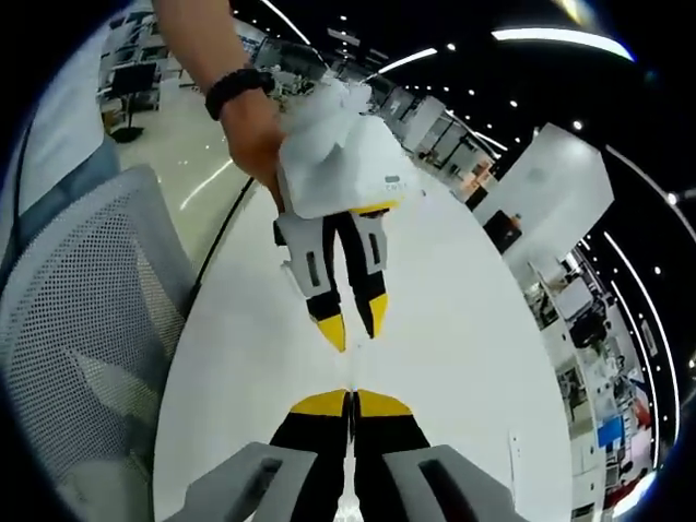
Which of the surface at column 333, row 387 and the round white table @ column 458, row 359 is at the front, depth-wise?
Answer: The surface at column 333, row 387.
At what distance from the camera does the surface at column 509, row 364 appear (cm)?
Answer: Approx. 45.4 centimeters.
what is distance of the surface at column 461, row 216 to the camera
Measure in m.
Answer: Approx. 1.150 meters.
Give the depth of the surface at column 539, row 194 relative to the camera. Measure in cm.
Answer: Approx. 183.0 centimeters.
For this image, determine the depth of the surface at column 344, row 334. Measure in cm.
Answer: Approx. 20.4 centimeters.
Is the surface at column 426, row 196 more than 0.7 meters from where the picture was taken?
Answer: Yes.
